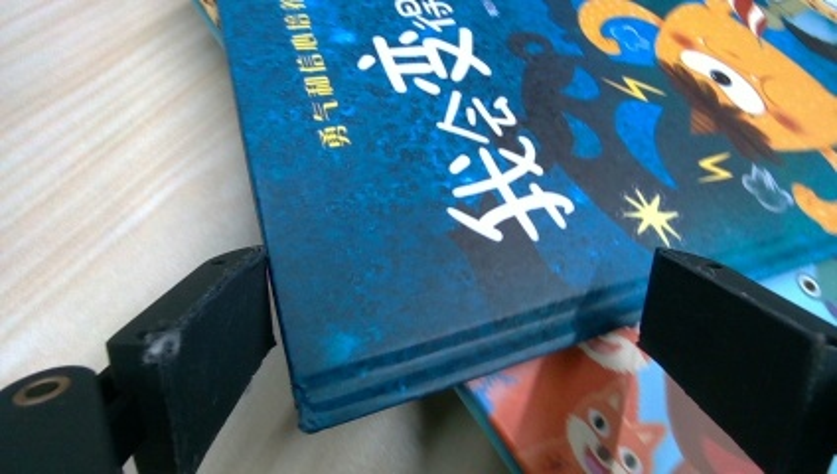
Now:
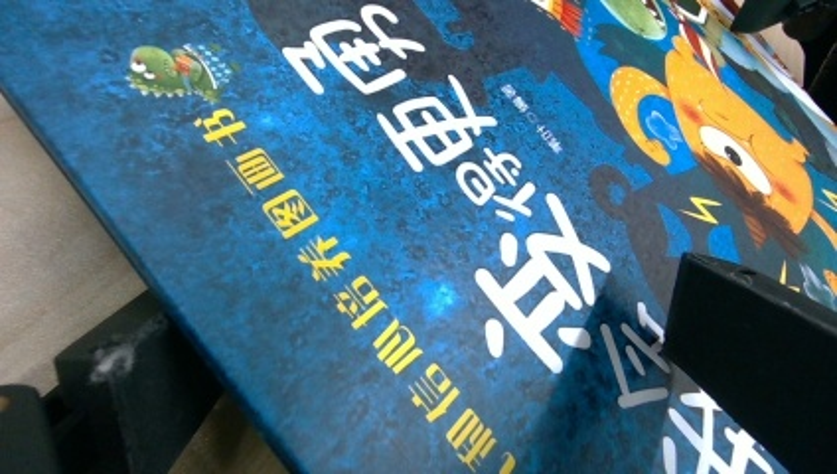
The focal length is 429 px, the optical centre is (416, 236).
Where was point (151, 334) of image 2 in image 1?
on the gripper
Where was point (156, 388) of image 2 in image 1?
on the gripper
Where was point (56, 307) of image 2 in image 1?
out of view
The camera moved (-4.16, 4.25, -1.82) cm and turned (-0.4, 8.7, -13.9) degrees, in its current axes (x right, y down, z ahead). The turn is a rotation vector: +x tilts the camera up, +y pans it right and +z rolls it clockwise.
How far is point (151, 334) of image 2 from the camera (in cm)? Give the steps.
In image 1: it moves with the camera, so can't triangulate
Depth by eye ~ 5.5 cm
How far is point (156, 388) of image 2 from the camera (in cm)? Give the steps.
In image 1: it moves with the camera, so can't triangulate
Depth by eye ~ 5.7 cm
